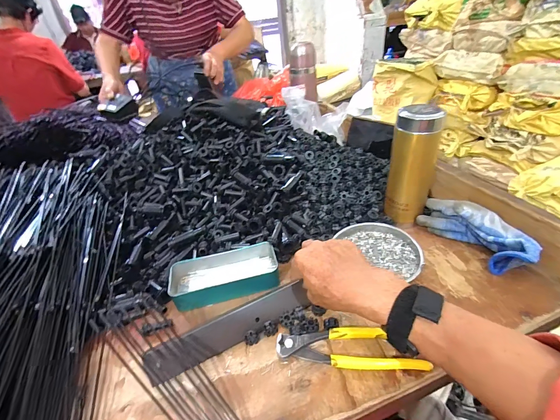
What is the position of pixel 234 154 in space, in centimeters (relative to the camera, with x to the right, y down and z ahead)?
(-9.5, -11.6, 60.8)

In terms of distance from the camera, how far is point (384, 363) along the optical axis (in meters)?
0.323

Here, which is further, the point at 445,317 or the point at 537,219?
the point at 537,219

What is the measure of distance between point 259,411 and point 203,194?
14.26 inches

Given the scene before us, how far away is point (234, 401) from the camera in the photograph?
314 millimetres

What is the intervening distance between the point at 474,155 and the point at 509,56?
569 millimetres

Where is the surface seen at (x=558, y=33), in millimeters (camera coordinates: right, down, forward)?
(1234, -780, 1295)

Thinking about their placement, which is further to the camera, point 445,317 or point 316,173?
point 316,173

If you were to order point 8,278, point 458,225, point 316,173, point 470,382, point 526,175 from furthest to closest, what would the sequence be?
point 526,175, point 316,173, point 458,225, point 8,278, point 470,382

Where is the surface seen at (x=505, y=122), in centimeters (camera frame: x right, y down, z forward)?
(125.5, -48.6, 162.6)

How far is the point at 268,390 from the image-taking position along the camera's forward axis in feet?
1.040

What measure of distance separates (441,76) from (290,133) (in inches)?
69.19

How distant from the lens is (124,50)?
228.6 centimetres

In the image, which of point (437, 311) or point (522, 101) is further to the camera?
point (522, 101)

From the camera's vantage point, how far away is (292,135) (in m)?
0.663

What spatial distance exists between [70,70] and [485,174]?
256.2cm

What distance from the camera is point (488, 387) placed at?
21.5 centimetres

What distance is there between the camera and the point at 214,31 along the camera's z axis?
1.137 meters

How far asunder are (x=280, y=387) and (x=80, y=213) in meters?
0.424

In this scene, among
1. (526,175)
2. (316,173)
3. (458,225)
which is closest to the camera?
(458,225)

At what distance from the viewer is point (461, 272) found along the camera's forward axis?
1.355 feet

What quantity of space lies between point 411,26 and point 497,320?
7.245ft

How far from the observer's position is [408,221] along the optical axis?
1.622 ft
